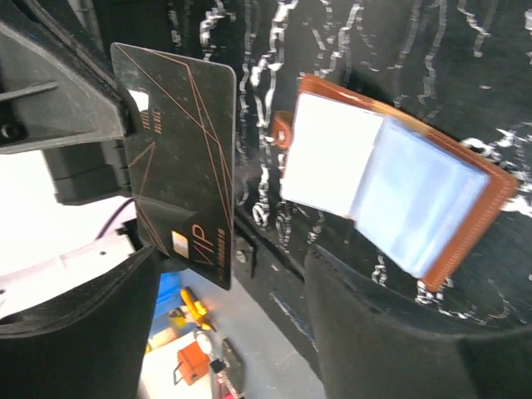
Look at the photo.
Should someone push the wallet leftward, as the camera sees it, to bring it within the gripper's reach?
Yes.

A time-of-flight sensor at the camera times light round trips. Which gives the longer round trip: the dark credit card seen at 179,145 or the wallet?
The wallet.

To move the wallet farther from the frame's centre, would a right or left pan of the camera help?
Left.

